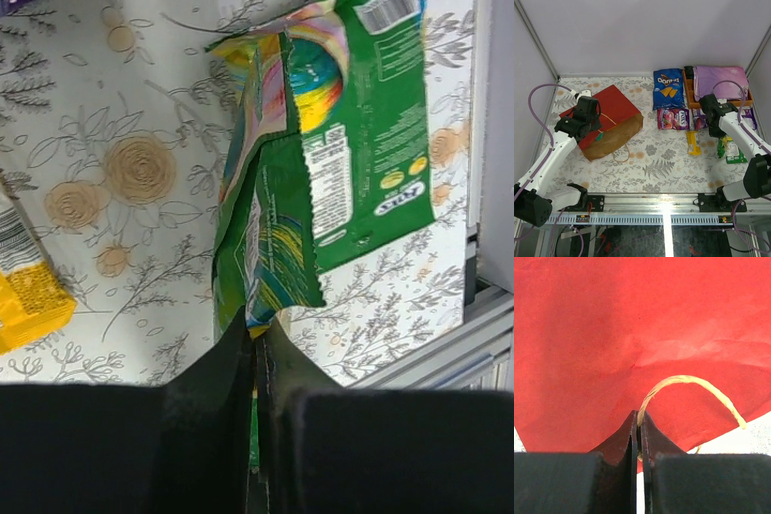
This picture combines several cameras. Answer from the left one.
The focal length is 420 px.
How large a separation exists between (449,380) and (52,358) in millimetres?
387

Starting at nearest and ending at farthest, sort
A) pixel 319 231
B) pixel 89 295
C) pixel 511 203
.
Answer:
pixel 89 295, pixel 319 231, pixel 511 203

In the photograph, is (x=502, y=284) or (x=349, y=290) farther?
(x=502, y=284)

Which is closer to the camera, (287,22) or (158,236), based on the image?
(287,22)

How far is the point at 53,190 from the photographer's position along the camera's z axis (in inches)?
8.64

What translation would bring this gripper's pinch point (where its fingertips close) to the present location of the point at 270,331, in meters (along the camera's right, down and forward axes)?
(0.004, 0.000, -0.037)

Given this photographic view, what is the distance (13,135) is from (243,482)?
20.3 centimetres

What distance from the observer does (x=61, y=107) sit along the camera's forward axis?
0.206m

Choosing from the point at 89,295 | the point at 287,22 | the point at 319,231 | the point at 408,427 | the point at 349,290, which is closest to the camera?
the point at 408,427

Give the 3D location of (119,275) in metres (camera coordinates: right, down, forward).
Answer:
(-0.083, 0.011, 0.252)

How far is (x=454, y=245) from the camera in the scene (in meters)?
0.366

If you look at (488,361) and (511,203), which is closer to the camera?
(511,203)

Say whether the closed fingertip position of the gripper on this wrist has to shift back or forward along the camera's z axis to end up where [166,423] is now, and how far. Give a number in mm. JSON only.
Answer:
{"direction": "back", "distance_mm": 117}

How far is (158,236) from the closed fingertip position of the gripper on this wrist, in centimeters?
12.3

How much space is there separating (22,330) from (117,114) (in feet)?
0.415

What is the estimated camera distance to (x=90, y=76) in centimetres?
20.6

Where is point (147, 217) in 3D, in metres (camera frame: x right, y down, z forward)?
(-0.064, -0.023, 0.245)

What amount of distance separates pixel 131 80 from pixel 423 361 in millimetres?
360

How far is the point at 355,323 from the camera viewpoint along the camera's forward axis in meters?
0.352

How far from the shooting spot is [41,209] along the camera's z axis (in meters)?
0.220

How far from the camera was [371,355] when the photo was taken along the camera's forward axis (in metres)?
0.378

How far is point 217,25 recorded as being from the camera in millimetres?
221

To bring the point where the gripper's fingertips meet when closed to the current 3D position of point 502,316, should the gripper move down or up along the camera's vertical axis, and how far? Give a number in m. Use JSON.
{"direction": "down", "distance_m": 0.042}

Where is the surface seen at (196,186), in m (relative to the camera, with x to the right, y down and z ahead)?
(-0.036, -0.042, 0.250)

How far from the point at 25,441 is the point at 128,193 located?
21.8 cm

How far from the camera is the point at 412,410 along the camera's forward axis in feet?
0.106

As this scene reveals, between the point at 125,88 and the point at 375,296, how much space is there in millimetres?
246
